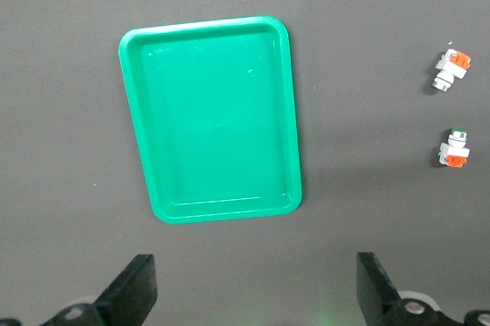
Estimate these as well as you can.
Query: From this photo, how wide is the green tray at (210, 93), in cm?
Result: Roughly 26.5 cm
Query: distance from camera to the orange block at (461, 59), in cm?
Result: Roughly 54.0 cm
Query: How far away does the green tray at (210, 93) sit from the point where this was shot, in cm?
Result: Roughly 57.6 cm
